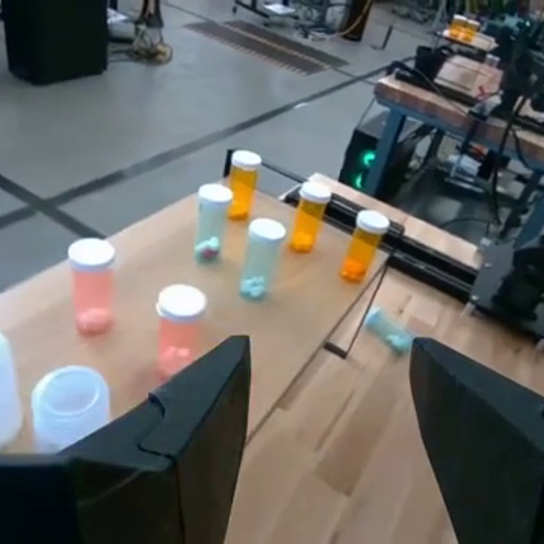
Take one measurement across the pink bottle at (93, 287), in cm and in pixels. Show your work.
Real size ≈ 2.2 cm
Endpoints: (73, 287), (112, 287)
Size in pixels = 112 - 73 = 39 px
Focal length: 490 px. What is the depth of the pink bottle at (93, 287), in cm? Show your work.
Distance = focal length * real size / size in pixels = 490 * 2.2 / 39 = 27.6 cm
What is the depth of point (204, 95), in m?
3.490
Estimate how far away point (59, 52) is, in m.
3.015
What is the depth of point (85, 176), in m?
2.333
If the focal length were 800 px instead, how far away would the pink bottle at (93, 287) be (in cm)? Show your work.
Distance = focal length * real size / size in pixels = 800 * 2.2 / 39 = 45.1 cm
